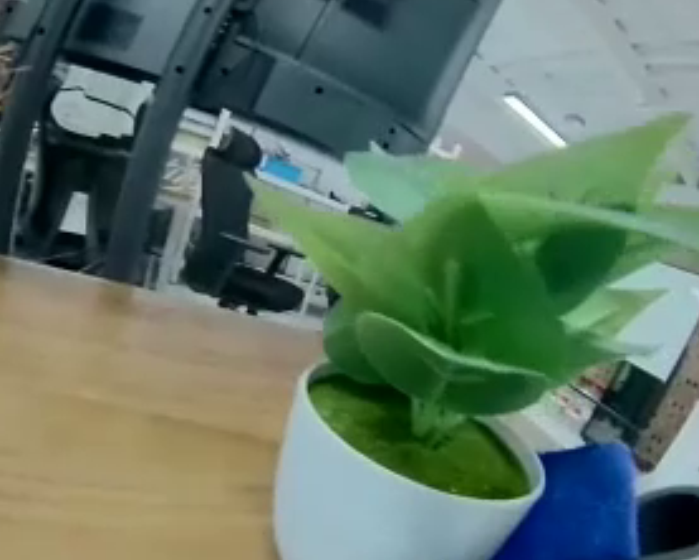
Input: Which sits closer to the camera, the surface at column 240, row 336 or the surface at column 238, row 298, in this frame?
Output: The surface at column 240, row 336
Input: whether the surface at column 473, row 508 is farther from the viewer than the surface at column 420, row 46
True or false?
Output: False
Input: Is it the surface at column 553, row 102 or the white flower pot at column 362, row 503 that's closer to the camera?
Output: The white flower pot at column 362, row 503
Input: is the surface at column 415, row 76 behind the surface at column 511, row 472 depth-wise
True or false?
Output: True
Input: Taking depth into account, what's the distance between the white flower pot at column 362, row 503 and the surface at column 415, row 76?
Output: 797 millimetres
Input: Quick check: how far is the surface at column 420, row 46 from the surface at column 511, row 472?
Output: 809 millimetres
